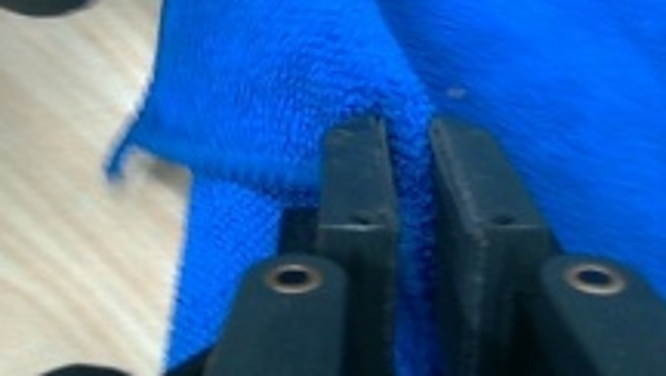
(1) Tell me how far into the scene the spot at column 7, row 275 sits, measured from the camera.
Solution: ~13.5 cm
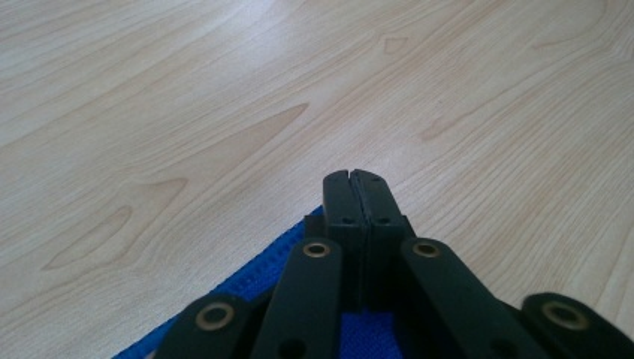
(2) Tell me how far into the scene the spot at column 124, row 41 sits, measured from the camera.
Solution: ~18.0 cm
